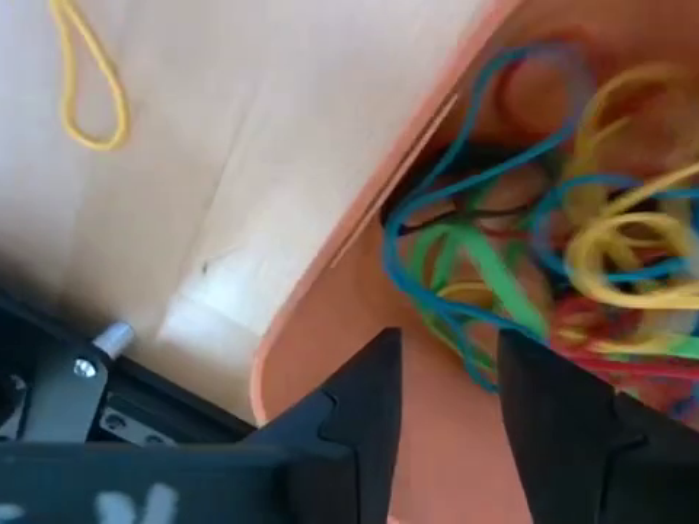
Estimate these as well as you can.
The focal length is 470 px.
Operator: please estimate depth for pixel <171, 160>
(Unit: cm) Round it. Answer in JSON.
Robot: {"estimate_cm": 18}
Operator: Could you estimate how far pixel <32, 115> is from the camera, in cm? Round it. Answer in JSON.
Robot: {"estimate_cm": 19}
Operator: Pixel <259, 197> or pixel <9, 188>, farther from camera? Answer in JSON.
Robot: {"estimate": "pixel <9, 188>"}
